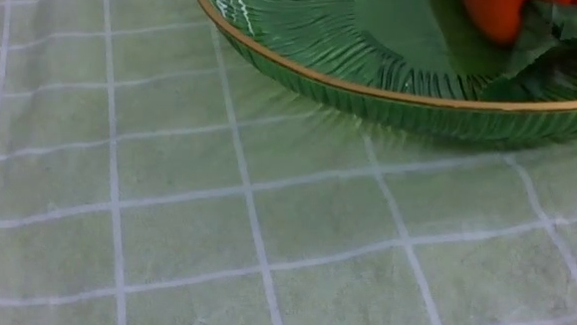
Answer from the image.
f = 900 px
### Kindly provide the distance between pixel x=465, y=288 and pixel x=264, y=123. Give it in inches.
roughly 4.2 in

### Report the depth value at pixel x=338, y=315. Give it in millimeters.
roughly 275 mm

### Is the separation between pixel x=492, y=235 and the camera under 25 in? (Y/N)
Y

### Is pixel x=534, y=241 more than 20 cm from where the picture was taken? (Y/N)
Y

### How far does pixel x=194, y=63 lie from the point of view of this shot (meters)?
roughly 0.382 m

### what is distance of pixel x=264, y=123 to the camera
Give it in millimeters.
roughly 349 mm

